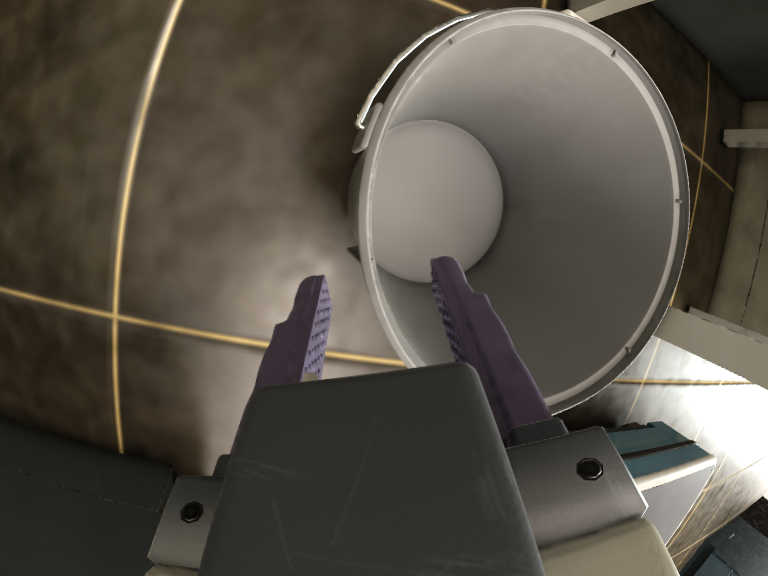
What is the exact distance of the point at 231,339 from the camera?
17.70 inches

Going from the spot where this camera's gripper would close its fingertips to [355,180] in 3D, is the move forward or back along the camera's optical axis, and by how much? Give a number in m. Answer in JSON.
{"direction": "forward", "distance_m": 0.160}

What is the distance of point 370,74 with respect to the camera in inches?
16.22

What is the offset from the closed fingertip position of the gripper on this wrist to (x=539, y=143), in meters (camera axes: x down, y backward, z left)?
(-0.154, -0.209, -0.169)

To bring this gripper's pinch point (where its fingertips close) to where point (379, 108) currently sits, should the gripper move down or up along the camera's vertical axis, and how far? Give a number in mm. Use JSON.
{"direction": "up", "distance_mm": 88}

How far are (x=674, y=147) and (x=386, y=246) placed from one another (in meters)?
0.330

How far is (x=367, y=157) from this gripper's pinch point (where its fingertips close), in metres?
0.064

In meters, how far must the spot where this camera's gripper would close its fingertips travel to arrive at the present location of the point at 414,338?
0.113

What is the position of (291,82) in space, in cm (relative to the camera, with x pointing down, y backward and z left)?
(-23.4, -39.3, 10.5)

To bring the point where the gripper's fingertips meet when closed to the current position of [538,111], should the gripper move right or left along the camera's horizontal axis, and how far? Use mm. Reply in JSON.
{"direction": "right", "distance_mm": 153}

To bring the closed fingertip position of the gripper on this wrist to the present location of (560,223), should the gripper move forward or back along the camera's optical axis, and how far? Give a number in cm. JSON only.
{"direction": "forward", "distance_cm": 22.8}

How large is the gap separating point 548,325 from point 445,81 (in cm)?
24.1

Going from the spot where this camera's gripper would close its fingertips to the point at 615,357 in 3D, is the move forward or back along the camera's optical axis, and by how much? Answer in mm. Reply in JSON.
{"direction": "forward", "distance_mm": 111}

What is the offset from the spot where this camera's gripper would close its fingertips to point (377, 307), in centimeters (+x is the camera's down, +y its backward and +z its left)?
(1.2, -3.5, 0.2)

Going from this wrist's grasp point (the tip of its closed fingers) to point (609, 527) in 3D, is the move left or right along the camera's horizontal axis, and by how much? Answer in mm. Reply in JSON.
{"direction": "right", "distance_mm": 34}

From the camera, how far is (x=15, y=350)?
369 millimetres

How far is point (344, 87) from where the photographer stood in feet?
1.342

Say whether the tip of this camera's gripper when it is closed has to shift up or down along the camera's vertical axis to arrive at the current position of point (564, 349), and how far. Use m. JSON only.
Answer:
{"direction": "down", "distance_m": 0.056}

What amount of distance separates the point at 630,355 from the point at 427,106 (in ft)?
1.015

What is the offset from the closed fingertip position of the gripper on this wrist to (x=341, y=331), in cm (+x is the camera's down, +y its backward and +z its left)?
(5.6, -31.4, 5.1)
